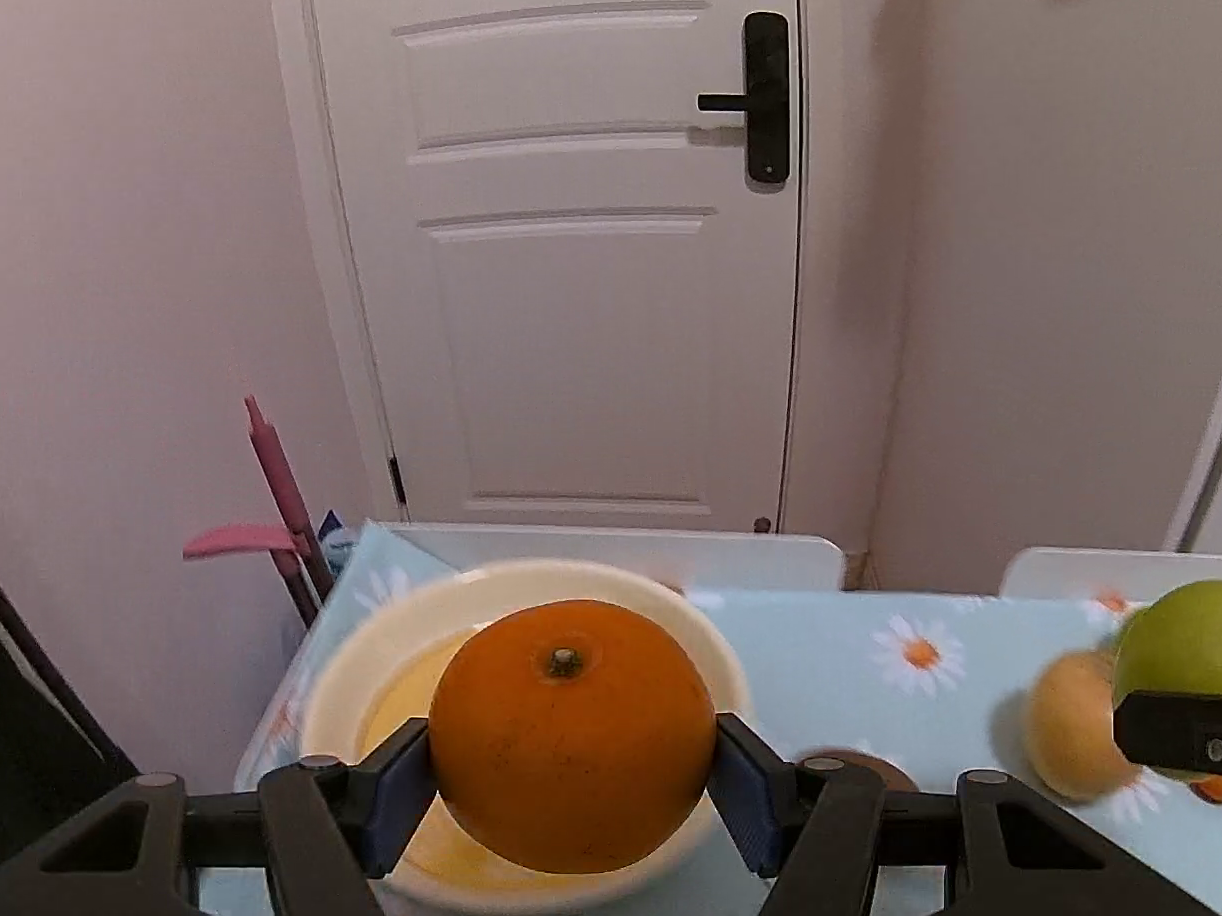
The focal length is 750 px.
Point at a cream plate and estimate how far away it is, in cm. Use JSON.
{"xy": [391, 666], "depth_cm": 37.0}
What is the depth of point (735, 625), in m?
0.395
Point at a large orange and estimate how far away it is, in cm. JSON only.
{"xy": [569, 720], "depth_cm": 12.2}
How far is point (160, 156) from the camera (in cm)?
73.4
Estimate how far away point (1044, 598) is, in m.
0.383
